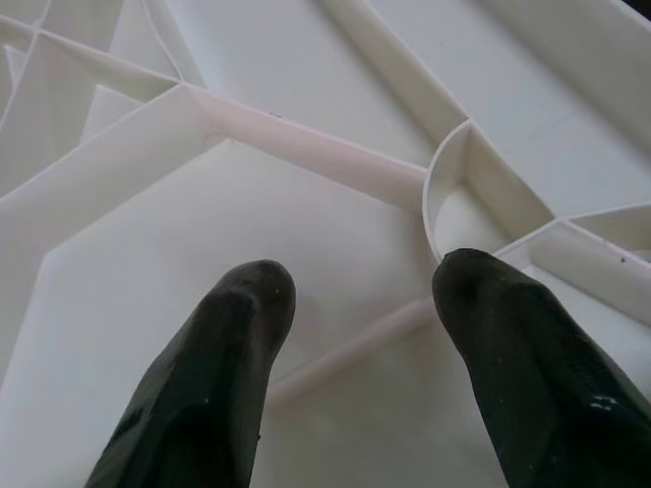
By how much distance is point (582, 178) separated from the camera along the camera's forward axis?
11.3cm

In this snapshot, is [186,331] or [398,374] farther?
[398,374]

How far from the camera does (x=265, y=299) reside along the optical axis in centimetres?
8.2

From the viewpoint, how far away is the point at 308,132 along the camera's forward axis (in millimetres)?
135

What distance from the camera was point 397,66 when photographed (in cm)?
13.7

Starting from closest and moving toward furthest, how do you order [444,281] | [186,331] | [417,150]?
1. [186,331]
2. [444,281]
3. [417,150]

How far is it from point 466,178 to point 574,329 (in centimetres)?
7.5

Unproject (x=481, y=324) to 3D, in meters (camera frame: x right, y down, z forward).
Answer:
(0.029, 0.015, 0.079)

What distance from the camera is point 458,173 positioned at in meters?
0.13

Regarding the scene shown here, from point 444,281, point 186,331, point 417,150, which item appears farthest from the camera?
point 417,150

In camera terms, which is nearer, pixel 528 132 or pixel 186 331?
pixel 186 331

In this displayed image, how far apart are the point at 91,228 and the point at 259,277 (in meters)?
0.10

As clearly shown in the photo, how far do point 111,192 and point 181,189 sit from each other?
25mm

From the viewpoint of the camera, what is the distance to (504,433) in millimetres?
72

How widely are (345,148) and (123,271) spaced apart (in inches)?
3.40

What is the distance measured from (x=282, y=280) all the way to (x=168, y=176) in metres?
0.08

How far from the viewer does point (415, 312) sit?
111 millimetres

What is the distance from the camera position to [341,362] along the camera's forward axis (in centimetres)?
10.9

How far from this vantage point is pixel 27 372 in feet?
0.44

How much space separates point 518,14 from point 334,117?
7.1cm

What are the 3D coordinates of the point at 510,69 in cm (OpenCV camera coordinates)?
(5.9, -5.7, 13.3)

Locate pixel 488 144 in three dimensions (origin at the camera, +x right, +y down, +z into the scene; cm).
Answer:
(4.8, -3.0, 12.3)

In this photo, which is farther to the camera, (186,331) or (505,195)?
(505,195)
